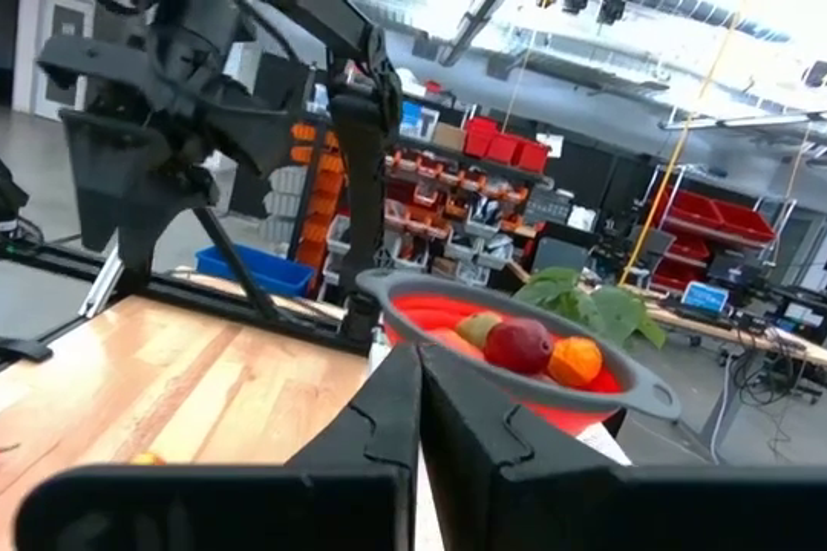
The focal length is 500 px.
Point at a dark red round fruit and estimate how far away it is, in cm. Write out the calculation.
Location: (518, 351)
Endpoints: (489, 334), (550, 354)
Apparent size = √((550 - 489)² + (354 - 334)²) = 64 px
True size ≈ 4.4 cm
Depth = focal length · true size / apparent size = 500 · 4.4 / 64 = 34.4 cm
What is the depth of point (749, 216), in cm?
491.0
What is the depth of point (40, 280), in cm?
272.9
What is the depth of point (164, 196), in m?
0.339
